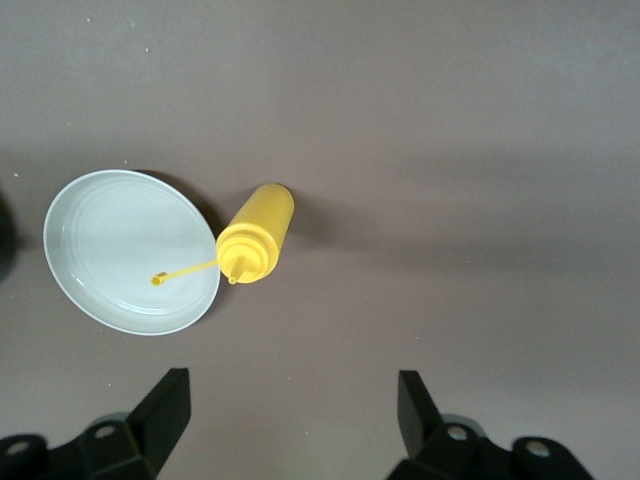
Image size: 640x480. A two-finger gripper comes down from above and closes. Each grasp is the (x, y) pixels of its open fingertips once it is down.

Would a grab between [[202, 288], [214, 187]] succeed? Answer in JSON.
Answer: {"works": false, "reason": "slips"}

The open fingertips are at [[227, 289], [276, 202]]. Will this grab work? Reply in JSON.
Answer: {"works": true}

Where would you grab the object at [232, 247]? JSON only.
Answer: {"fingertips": [[244, 288], [245, 203]]}

